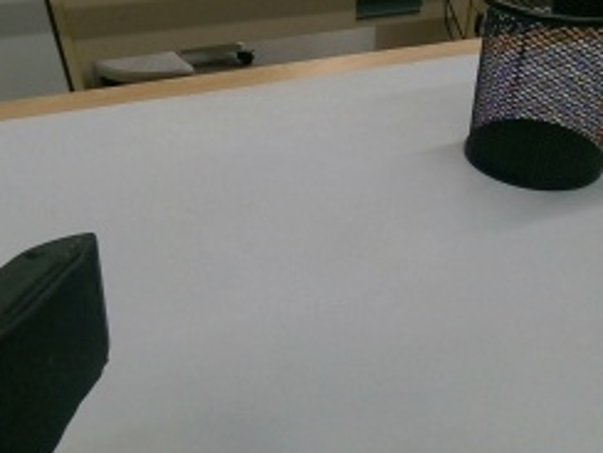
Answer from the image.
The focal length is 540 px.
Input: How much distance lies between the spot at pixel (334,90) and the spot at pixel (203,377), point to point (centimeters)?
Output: 28.9 centimeters
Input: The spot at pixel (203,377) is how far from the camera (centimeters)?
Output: 20.8 centimeters
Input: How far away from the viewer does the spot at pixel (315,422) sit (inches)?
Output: 7.5 inches
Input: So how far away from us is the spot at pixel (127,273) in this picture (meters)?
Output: 0.257 meters
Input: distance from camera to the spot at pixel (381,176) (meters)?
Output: 0.325 meters
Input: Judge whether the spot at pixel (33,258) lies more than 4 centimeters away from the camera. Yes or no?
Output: yes
